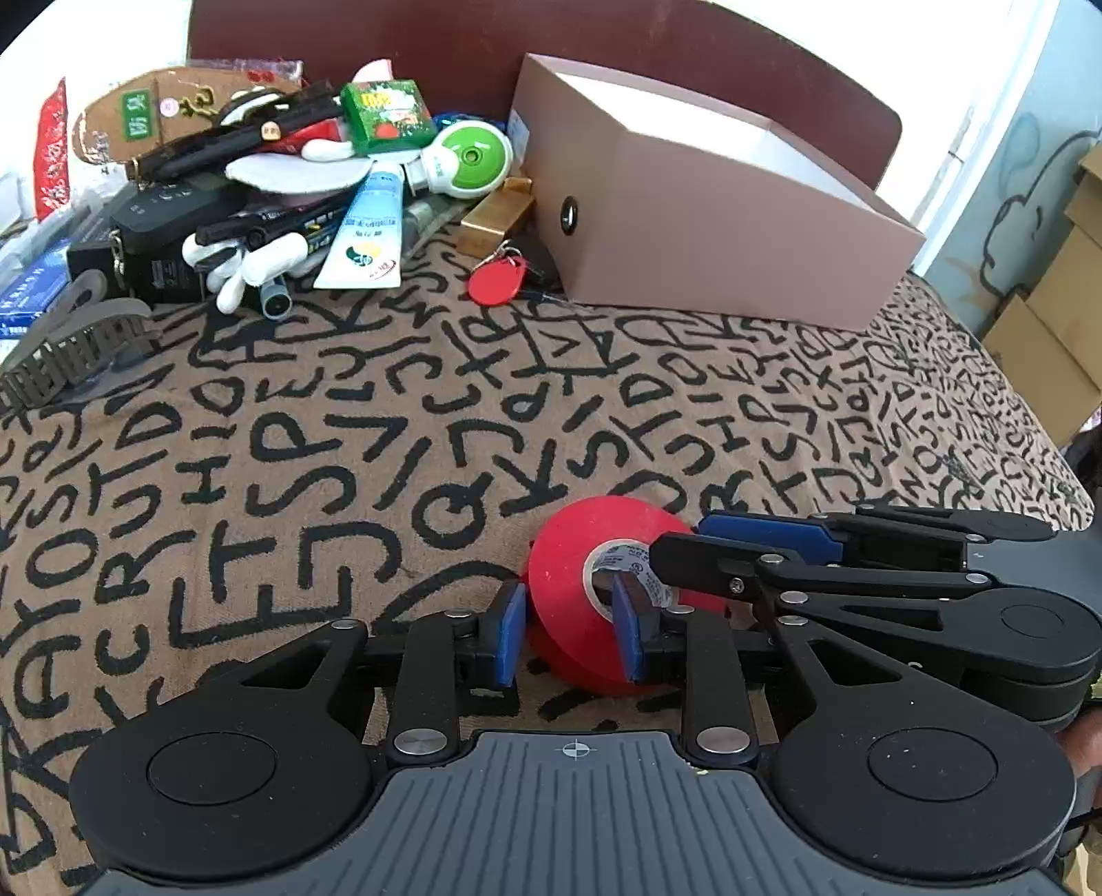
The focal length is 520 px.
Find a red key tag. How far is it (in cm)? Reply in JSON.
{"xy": [496, 278], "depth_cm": 29.0}
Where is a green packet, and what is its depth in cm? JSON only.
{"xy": [386, 114], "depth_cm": 28.8}
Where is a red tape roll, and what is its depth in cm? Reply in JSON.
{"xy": [567, 586], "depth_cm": 15.5}
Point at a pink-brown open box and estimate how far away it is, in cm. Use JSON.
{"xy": [702, 228], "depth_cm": 28.8}
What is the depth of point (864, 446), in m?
0.306
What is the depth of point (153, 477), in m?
0.160
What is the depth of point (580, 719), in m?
0.153
